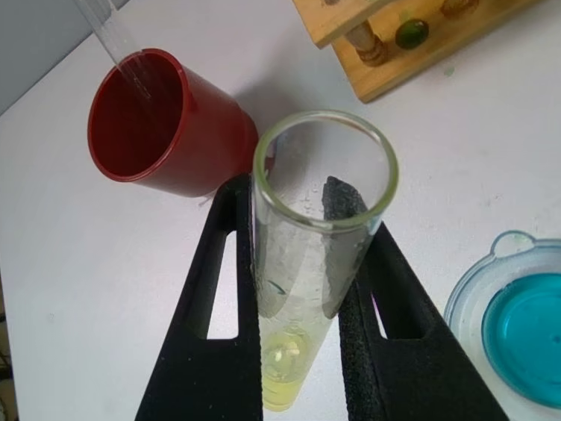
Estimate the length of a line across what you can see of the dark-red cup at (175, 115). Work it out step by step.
True size ≈ 7.2 cm
Edge pixels: (159, 188), (186, 67)
Size in pixels = sqrt((186 - 159)^2 + (188 - 67)^2) = 124 px
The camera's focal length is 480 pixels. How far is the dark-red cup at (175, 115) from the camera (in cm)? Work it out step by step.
Depth = focal length * true size / size in pixels = 480 * 7.2 / 124 = 27.9 cm
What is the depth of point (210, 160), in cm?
29.8
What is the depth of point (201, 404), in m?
0.071
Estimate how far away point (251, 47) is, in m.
0.372
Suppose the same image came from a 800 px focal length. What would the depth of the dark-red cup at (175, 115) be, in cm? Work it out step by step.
Depth = focal length * true size / size in pixels = 800 * 7.2 / 124 = 46.5 cm
